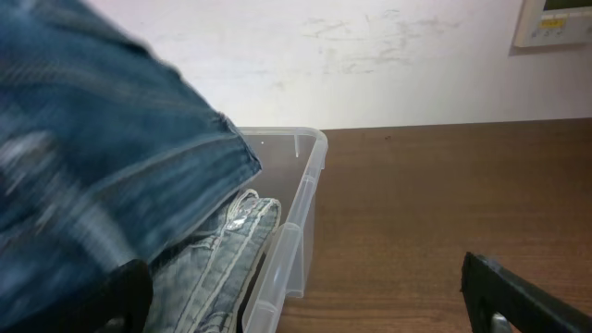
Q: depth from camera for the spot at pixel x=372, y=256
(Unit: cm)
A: 32.3 centimetres, roughly.
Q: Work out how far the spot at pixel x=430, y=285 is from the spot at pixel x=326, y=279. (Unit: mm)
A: Roughly 100 millimetres.
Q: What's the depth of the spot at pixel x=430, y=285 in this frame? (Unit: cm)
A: It's 28.6 centimetres away.
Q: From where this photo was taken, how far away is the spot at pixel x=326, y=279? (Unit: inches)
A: The spot at pixel x=326, y=279 sits about 11.9 inches away.
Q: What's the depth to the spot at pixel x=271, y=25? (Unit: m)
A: The spot at pixel x=271, y=25 sits about 0.530 metres away.
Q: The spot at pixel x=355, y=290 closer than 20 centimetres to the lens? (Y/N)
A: N
